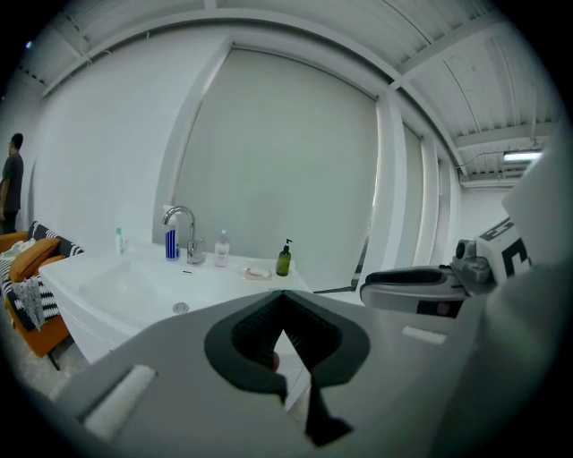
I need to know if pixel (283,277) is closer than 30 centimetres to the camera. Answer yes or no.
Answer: No
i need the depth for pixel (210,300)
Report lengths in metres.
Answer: Depth: 0.517 metres.
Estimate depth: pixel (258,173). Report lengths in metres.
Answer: It's about 0.824 metres away.
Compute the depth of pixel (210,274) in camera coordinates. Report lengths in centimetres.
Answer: Its depth is about 52.9 centimetres.
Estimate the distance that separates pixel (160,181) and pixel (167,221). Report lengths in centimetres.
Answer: approx 33.6 centimetres
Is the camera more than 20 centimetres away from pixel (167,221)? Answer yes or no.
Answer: Yes
